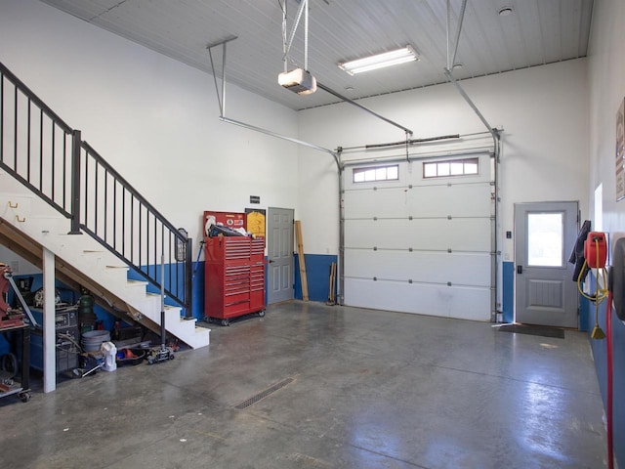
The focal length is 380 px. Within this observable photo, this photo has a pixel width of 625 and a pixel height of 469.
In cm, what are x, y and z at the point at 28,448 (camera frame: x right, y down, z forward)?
(-203, 153, 272)

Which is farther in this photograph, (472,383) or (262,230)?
(262,230)

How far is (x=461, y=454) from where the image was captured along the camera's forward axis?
8.76 feet

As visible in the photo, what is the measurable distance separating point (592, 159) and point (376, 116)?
12.2 feet

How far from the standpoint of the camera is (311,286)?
856 cm

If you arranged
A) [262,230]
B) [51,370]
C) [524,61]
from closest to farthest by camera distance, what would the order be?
1. [51,370]
2. [524,61]
3. [262,230]

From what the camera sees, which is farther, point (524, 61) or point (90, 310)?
point (524, 61)

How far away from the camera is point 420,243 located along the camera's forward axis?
727 cm

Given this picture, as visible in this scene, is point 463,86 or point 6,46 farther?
point 463,86

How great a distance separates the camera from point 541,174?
245 inches

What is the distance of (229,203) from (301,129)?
2.85 meters

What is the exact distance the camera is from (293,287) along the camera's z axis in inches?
342

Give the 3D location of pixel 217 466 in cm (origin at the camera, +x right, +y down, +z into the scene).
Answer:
(-63, 154, 253)

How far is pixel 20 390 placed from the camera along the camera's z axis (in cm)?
341

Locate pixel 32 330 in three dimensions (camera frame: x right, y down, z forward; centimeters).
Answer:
(-293, 101, 399)

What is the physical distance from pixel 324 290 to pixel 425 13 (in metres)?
5.52

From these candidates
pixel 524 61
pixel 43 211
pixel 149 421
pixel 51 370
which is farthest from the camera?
pixel 524 61

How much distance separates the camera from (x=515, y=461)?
8.50 feet

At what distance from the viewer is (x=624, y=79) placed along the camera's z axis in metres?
2.29

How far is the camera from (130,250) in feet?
17.7

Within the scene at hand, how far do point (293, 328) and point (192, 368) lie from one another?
2082 millimetres

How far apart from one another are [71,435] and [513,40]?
6.88 m

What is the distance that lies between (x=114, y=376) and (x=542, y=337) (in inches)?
225
